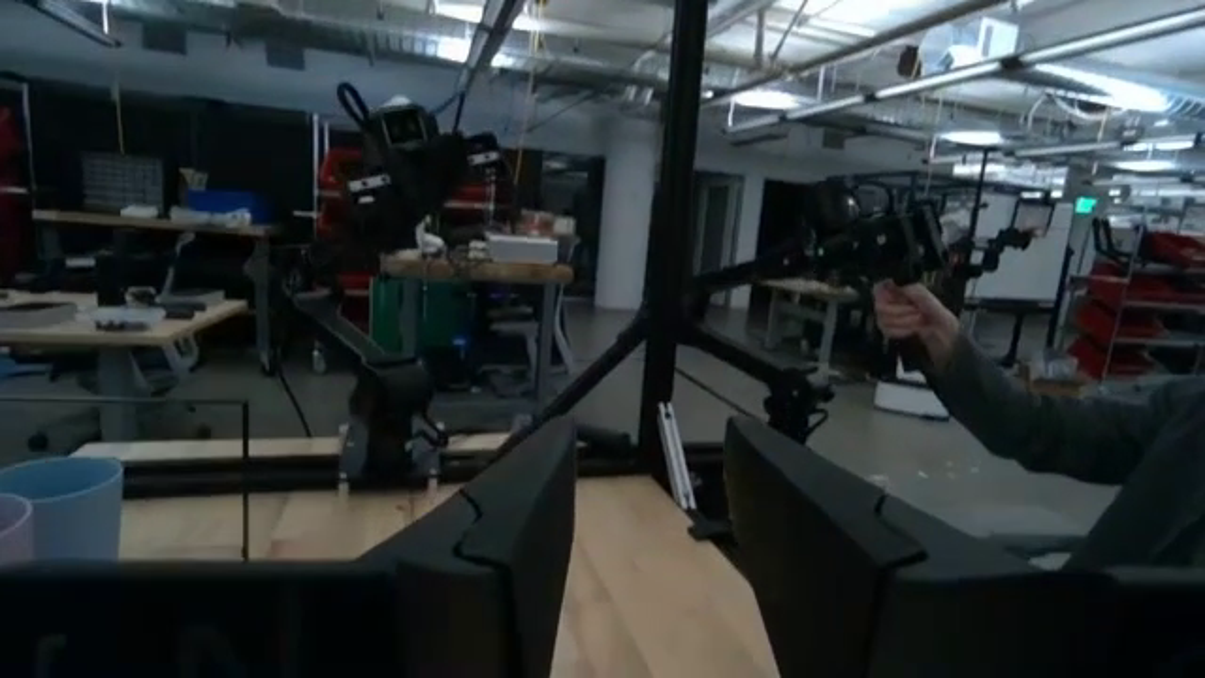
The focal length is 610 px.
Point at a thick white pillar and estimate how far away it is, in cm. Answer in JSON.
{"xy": [629, 134], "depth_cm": 534.4}
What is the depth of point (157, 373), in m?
3.175
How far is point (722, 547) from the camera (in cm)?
70.2
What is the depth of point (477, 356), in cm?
323.8
